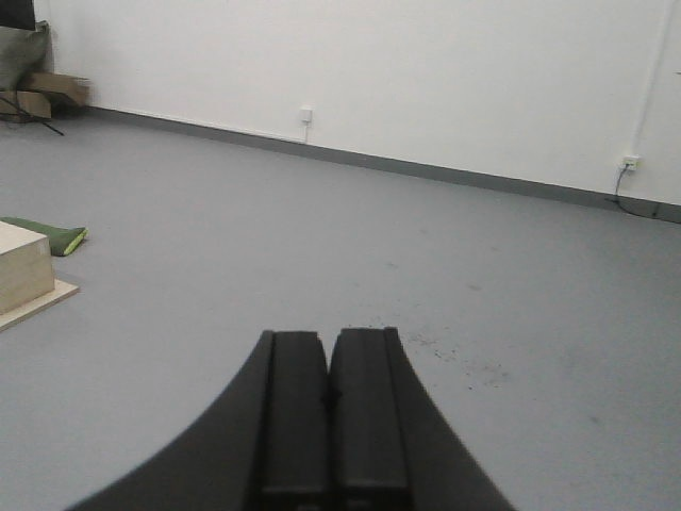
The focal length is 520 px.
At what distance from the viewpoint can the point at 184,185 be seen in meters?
3.05

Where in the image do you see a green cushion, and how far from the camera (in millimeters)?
[65,240], 2182 millimeters

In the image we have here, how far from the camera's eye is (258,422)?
10.4 centimetres

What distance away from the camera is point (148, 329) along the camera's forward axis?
1.71m

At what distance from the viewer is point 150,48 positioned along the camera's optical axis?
404.7 centimetres

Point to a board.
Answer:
(63, 289)

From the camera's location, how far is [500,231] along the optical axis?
106.07 inches

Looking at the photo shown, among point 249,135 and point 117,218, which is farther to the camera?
point 249,135

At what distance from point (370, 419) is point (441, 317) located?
1842mm

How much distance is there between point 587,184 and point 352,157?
1.49 meters

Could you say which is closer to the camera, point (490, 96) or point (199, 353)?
point (199, 353)

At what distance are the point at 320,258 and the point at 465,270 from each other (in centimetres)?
62.4

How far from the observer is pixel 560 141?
312.9 cm

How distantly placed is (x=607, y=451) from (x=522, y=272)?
1025mm

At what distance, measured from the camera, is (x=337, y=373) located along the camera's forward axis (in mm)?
123

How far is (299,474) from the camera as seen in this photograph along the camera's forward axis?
0.10 m

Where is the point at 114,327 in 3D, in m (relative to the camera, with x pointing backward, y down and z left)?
(-1.709, 0.302, 0.689)

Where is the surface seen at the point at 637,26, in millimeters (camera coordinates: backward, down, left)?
(-2801, -1104, -1644)

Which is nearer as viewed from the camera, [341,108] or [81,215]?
[81,215]
